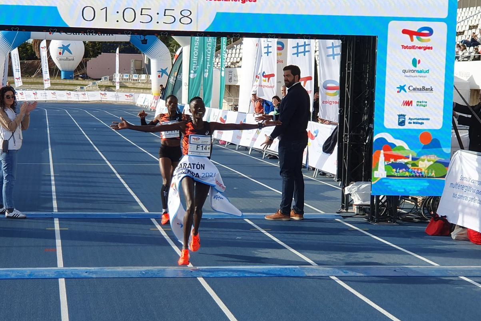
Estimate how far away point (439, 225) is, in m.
10.016
